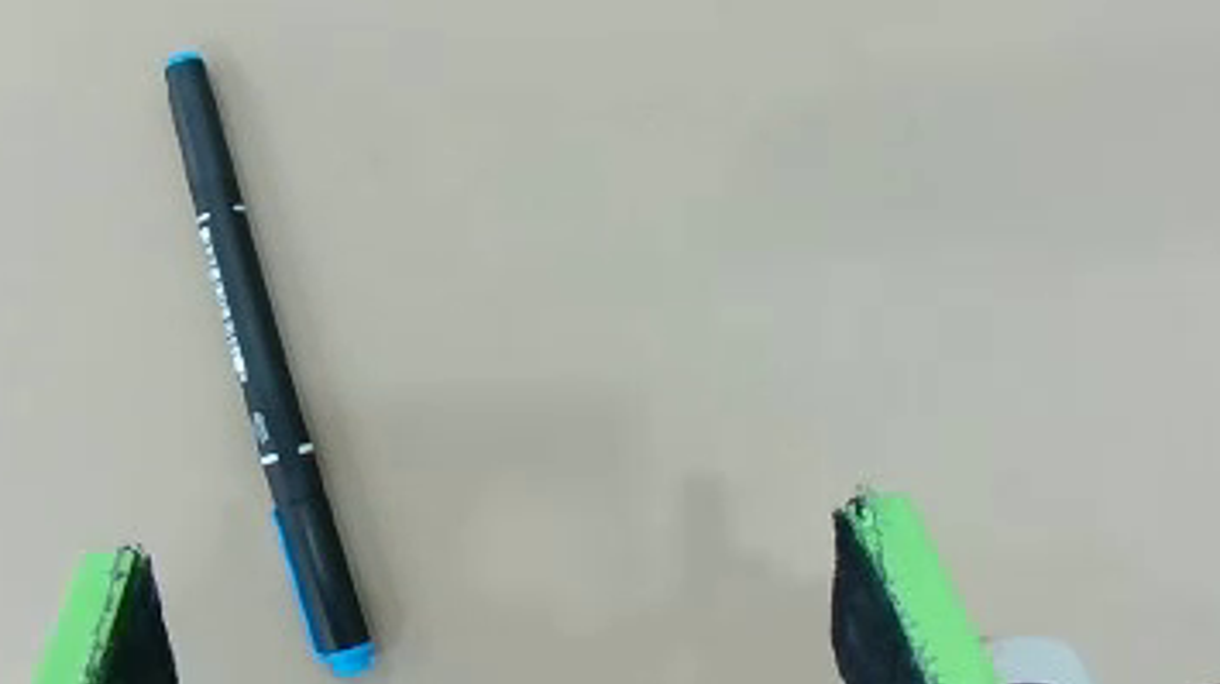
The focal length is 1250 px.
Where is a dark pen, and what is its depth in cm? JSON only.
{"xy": [266, 362], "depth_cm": 24.4}
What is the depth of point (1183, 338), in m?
0.222
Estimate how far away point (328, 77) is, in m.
0.257
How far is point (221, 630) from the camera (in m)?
0.248
